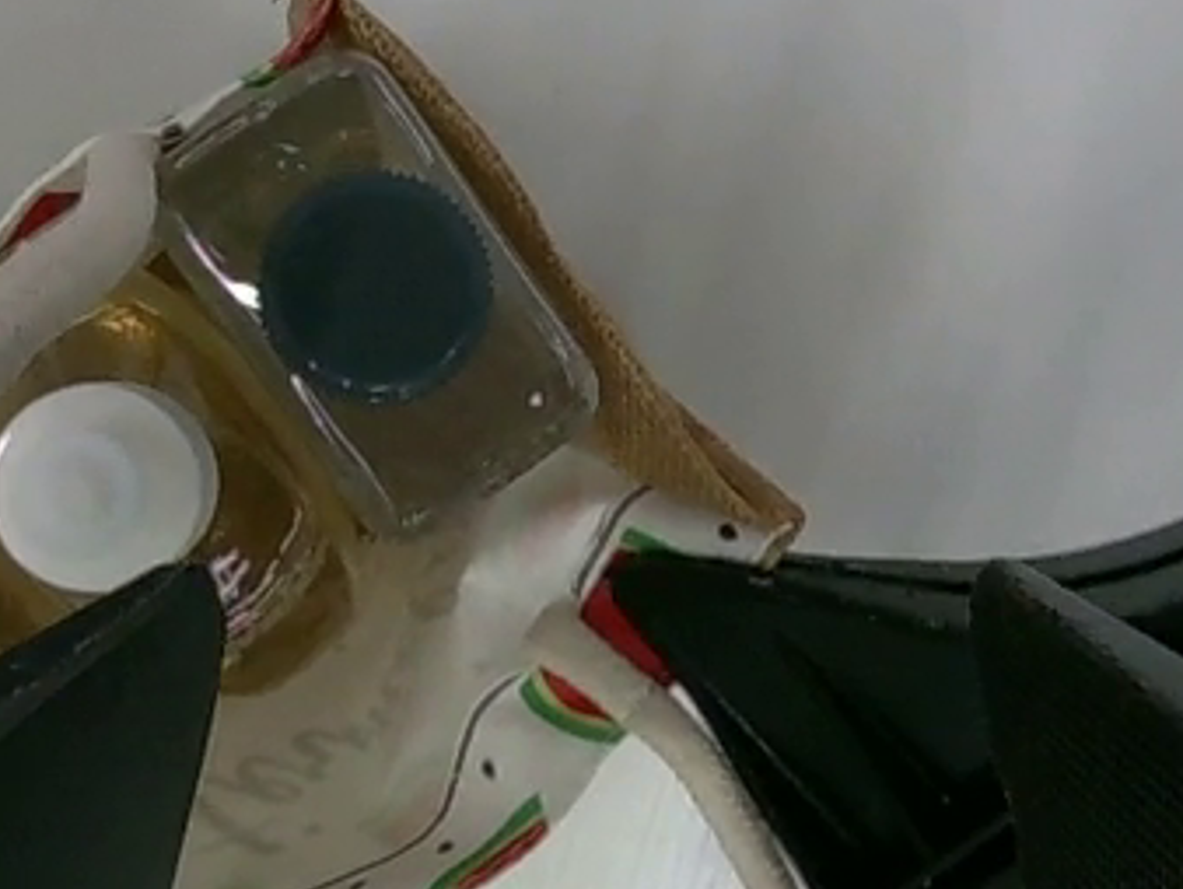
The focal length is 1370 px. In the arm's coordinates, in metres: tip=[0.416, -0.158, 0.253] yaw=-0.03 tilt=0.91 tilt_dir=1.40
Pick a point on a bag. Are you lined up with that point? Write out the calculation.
Bag: pixel (397, 771)
Where the gripper would land if it went straight down: (473, 533)
Error right in the image ~ -0.015 m
Error up in the image ~ -0.050 m
Image right, in the arm's axes = (cos(yaw), sin(yaw)) = (cos(-0.03), sin(-0.03)) = (1.000, -0.030)
Image up, in the arm's axes = (-sin(yaw), cos(yaw)) = (0.030, 1.000)
Move = error right * image right + error up * image up = -0.015 * (1.000, -0.030) + (-0.050) * (0.030, 1.000) = (-0.017, -0.050) m
New position = tip + move = (0.416, -0.158) + (-0.017, -0.050) = (0.399, -0.208) m
Distance to move = sqrt((-0.017)**2 + (-0.050)**2) = 0.053 m
Lined up (within 0.02 m)? 0.053 >= 0.02, so no
